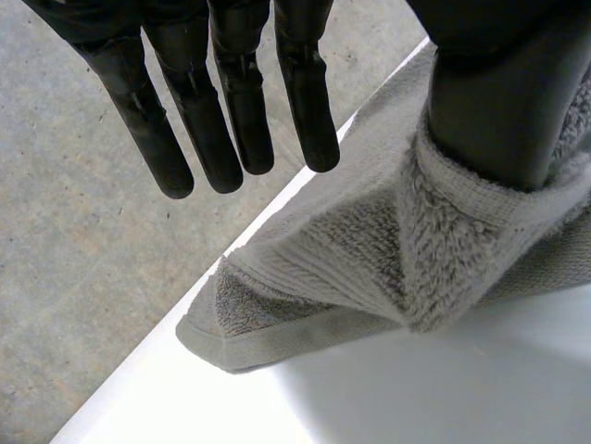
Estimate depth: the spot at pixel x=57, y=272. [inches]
19.4 inches.
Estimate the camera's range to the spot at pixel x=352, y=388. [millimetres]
194 millimetres.
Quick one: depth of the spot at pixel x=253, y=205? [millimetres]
589 millimetres.
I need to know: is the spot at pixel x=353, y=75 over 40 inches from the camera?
No.
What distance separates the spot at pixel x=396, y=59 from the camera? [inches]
27.0 inches.
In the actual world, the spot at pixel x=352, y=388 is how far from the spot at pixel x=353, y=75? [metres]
0.585 metres.
